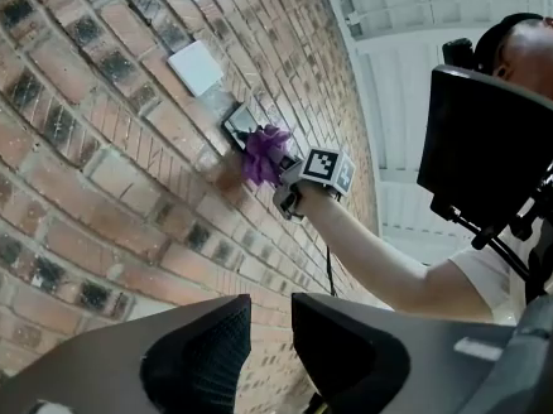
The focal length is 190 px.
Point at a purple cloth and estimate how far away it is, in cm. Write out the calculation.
Location: (265, 150)
Edge pixels: (258, 184), (271, 125)
Apparent span = √((271 - 258)² + (184 - 125)²) = 60 px
True span ≈ 14.5 cm
Depth = focal length · true span / apparent span = 190 · 14.5 / 60 = 45.9 cm
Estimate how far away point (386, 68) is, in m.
1.189
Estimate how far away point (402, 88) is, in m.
1.244
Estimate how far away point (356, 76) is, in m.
1.086
